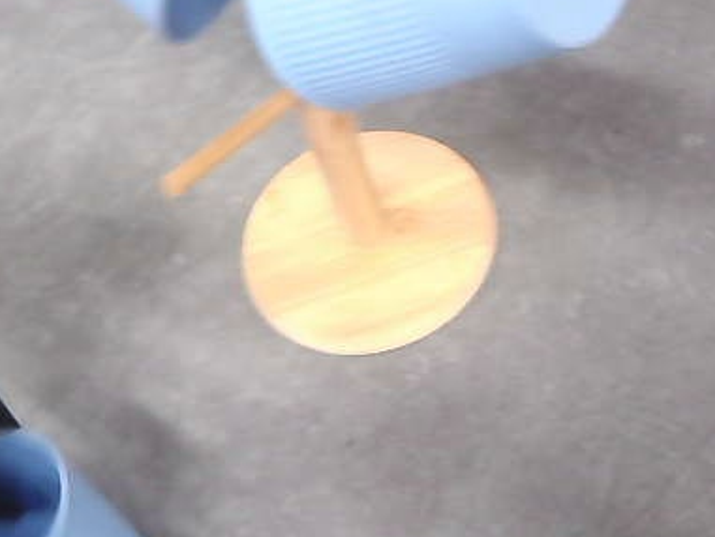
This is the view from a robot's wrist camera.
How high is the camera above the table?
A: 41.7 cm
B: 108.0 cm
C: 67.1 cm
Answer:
A
